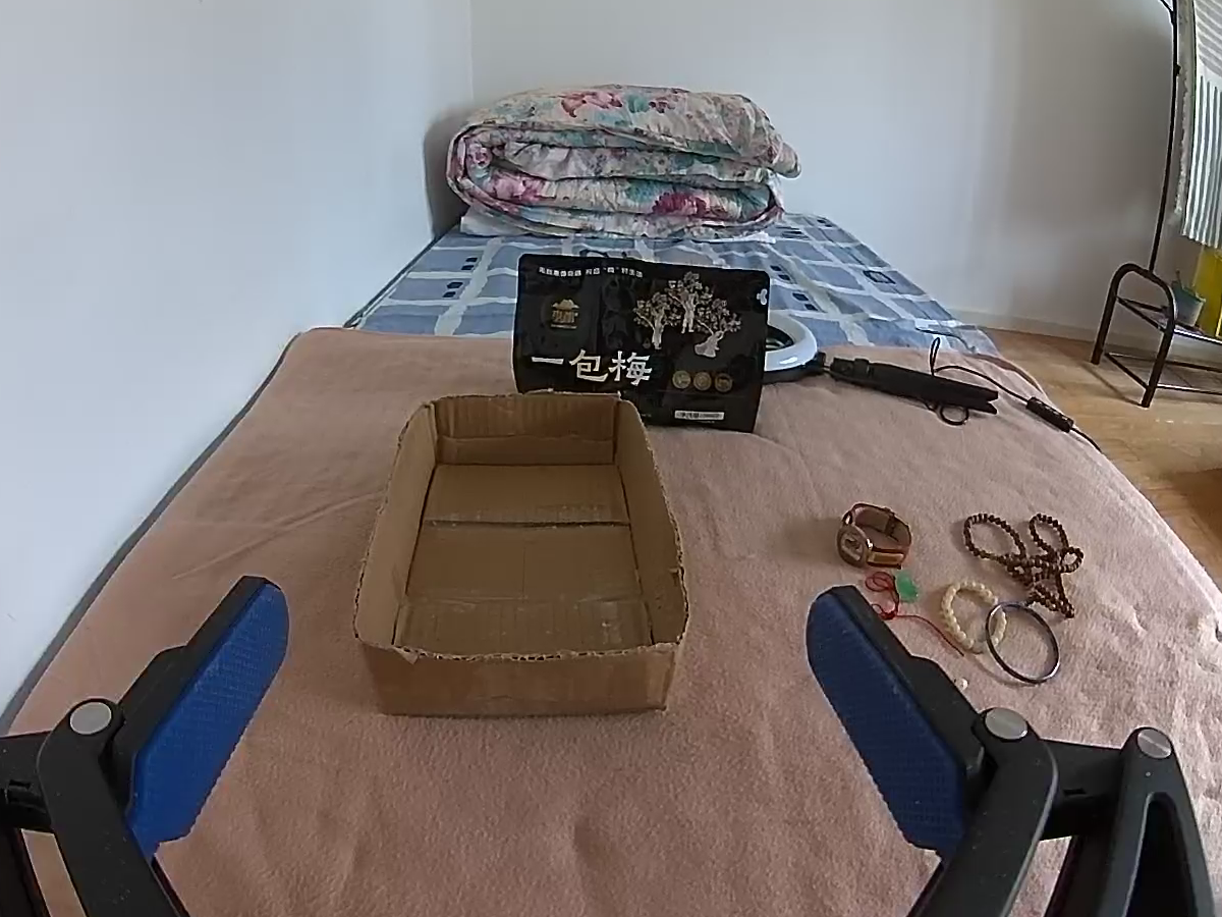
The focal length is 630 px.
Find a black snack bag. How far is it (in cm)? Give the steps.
Position in the image: (671, 336)
Endpoints: (515, 329), (764, 351)
Size in the image = √((764 − 515)² + (351 − 329)²) = 250 px
Real size ≈ 23.1 cm
Depth = focal length × real size / size in the image = 630 × 23.1 / 250 = 58.2 cm
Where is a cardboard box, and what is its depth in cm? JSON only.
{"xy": [518, 585], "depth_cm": 39.7}
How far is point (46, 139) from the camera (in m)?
0.31
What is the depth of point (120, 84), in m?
0.37
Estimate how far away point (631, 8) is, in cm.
145.5
